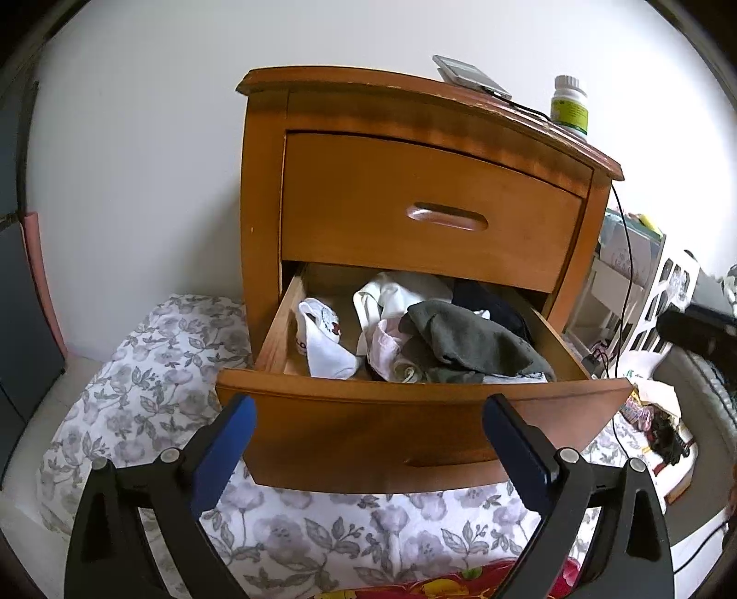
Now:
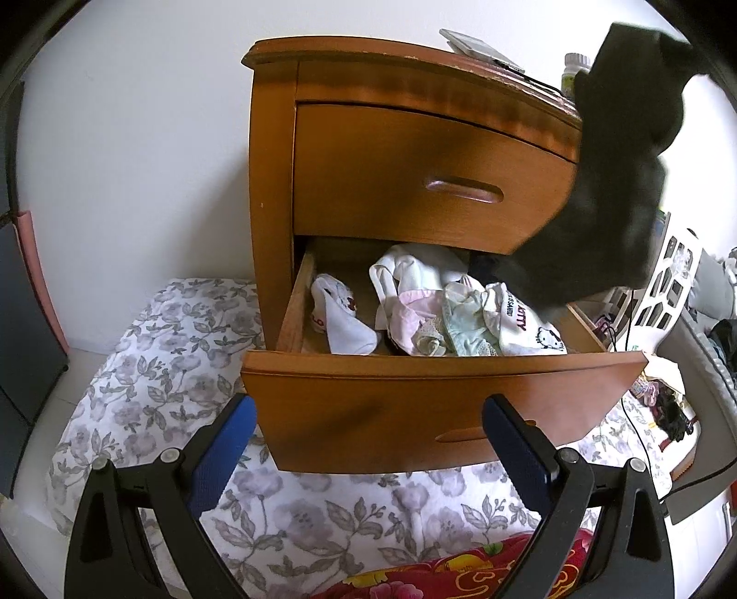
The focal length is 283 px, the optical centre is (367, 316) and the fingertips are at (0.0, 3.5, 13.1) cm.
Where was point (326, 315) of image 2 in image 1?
[306, 339]
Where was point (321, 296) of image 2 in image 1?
[302, 320]
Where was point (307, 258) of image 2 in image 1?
[295, 283]
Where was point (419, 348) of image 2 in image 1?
[396, 374]
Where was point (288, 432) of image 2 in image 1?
[270, 449]
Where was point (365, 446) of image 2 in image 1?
[347, 466]
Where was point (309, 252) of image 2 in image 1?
[298, 276]
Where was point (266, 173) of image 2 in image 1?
[256, 198]
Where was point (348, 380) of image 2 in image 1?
[324, 401]
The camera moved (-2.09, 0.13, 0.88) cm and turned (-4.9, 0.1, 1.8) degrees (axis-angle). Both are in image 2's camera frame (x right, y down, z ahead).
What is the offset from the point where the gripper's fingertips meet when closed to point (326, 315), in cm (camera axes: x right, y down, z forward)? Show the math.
Same point in image 1: (306, 339)
Lens distortion: small
Corrected for the turn = (306, 339) rotated by (4.9, -0.1, -1.8) degrees = (306, 317)
Shift in x = 306 - 326 = -20 px
Pixels from centre = 306 - 367 = -61 px
Depth = (focal length * move right - pixels from centre * move ahead) / shift = (283 * (-2.09) - (-61) * 0.88) / (-20) = (-591.47 - (-53.68)) / (-20) = -537.79 / (-20) = 26.9 cm
Right of the camera = (x - centre x) * depth / focal length = (326 - 367) * 26.9 / 283 = -3.9 cm
Down from the camera = (y - centre y) * depth / focal length = (315 - 316) * 26.9 / 283 = -0.1 cm
From the fingertips = (right, down, depth) - fingertips = (-3.9, -0.1, 26.9) - (0.0, 3.5, 13.1) = (-3.9, -3.6, 13.8) cm
Between the fingers? no
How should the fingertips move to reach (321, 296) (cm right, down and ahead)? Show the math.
Same point in image 1: (302, 320)
Lens distortion: small
Corrected for the turn = (302, 320) rotated by (4.9, -0.1, -1.8) degrees = (301, 298)
Shift in x = 301 - 321 = -20 px
Pixels from centre = 301 - 367 = -66 px
Depth = (focal length * move right - pixels from centre * move ahead) / shift = (283 * (-2.09) - (-66) * 0.88) / (-20) = (-591.47 - (-58.08)) / (-20) = -533.39 / (-20) = 26.7 cm
Right of the camera = (x - centre x) * depth / focal length = (321 - 367) * 26.7 / 283 = -4.3 cm
Down from the camera = (y - centre y) * depth / focal length = (296 - 316) * 26.7 / 283 = -1.9 cm
From the fingertips = (right, down, depth) - fingertips = (-4.3, -1.9, 26.7) - (0.0, 3.5, 13.1) = (-4.3, -5.4, 13.6) cm
Between the fingers? no
